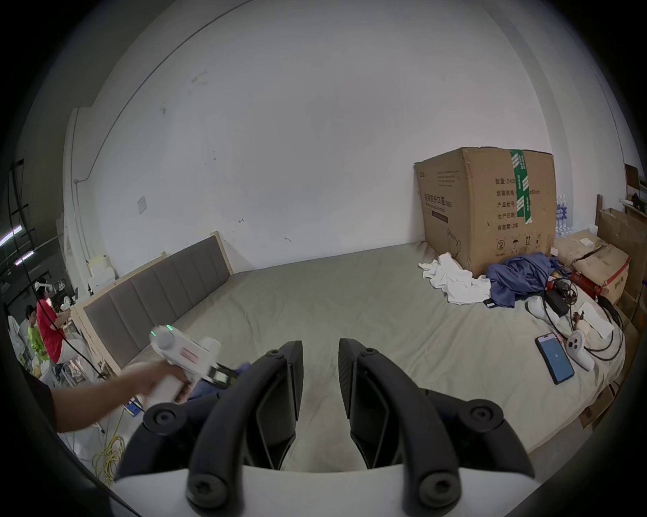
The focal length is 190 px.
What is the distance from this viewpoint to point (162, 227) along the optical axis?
152.1 cm

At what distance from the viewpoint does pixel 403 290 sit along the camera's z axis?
2.267 ft

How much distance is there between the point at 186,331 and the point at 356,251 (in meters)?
1.115

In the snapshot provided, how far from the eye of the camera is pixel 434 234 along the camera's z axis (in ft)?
3.093

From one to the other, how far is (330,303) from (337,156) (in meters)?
0.871

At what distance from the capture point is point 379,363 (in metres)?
0.076

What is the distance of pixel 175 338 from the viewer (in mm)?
259

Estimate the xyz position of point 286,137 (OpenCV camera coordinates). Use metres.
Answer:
(-0.243, -0.790, 1.070)

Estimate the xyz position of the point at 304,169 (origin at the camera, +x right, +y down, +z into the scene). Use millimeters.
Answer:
(-121, -574, 1134)

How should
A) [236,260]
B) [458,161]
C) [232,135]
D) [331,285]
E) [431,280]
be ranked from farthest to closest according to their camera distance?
[236,260] → [232,135] → [331,285] → [431,280] → [458,161]

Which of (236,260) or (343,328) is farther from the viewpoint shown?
(236,260)

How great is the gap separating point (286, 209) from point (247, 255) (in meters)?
0.497

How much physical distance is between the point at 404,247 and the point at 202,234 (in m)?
1.596

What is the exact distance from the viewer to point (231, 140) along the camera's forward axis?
1122mm

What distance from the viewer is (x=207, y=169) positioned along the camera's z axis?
123.3cm

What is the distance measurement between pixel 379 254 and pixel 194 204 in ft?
5.012

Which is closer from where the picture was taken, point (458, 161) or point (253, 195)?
point (458, 161)

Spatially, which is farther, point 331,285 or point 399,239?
point 399,239

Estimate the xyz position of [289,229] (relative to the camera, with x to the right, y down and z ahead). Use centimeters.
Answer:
(-23.5, -20.6, 129.9)

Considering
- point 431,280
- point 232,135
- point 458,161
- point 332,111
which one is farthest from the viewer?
point 232,135

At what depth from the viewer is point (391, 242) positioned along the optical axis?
120.8 cm

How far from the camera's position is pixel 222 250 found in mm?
1418

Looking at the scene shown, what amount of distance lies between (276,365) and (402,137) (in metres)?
1.279
